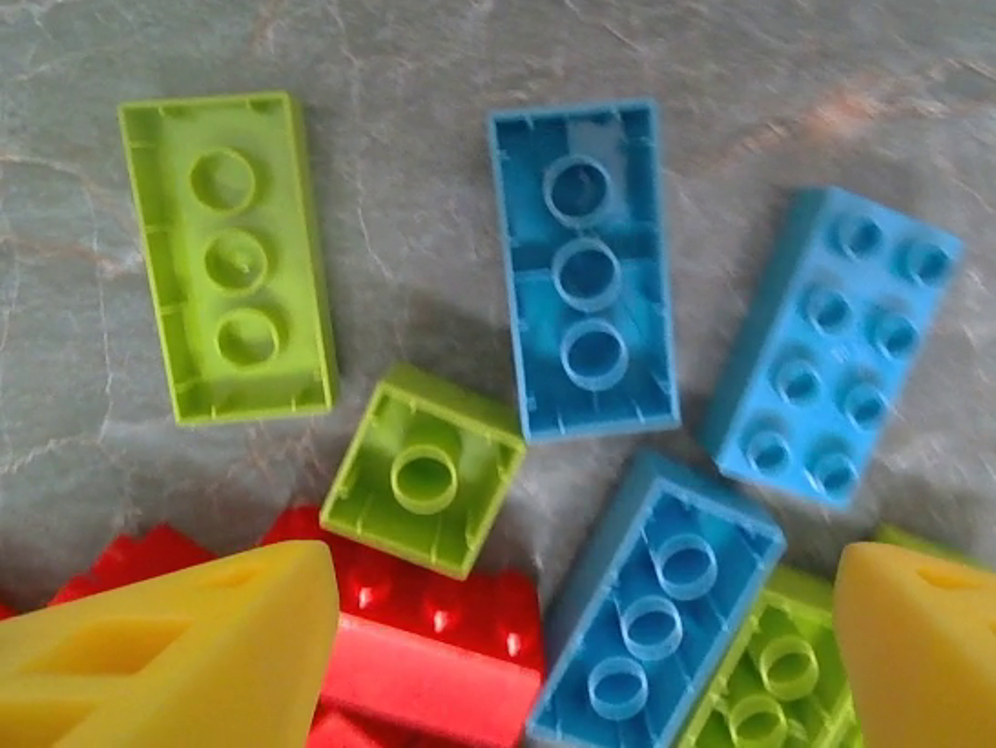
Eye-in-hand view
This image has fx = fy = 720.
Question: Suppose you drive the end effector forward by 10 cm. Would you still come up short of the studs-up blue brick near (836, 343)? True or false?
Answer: False.

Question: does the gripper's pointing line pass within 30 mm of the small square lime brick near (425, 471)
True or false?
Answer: False.

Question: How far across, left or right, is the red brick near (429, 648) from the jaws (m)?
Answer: Just about 0.030 m left.

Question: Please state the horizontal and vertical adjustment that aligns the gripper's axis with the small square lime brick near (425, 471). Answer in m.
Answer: Shift 0.033 m left and 0.023 m down.

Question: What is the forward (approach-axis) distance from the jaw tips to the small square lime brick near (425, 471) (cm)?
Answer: The small square lime brick near (425, 471): 5.0 cm.

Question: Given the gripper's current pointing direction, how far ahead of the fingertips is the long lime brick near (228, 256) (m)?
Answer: Looks like 0.066 m.

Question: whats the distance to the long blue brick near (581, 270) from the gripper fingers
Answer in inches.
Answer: 2.5 in in a straight line.

